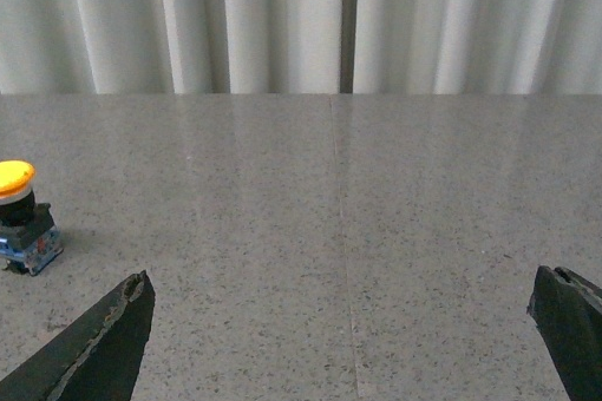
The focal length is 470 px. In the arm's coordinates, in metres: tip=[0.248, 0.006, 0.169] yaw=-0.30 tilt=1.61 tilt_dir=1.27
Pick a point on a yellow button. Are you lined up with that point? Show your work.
Yellow button: pixel (2, 178)
Spot straight below the gripper: below the picture
Error right in the picture ≈ -0.203 m
Error up in the picture ≈ 0.196 m
Picture right, in the arm's axes = (cos(yaw), sin(yaw)) = (cos(-0.30), sin(-0.30)) = (0.955, -0.296)
Picture up, in the arm's axes = (-sin(yaw), cos(yaw)) = (0.296, 0.955)
Move = error right × picture right + error up × picture up = -0.203 × (0.955, -0.296) + 0.196 × (0.296, 0.955) = (-0.136, 0.247) m
Goal = tip + move = (0.248, 0.006) + (-0.136, 0.247) = (0.112, 0.253) m
Length of the move = √((-0.136)² + 0.247²) = 0.282 m
Lined up (within 0.02 m)? 0.282 ≥ 0.02, so no
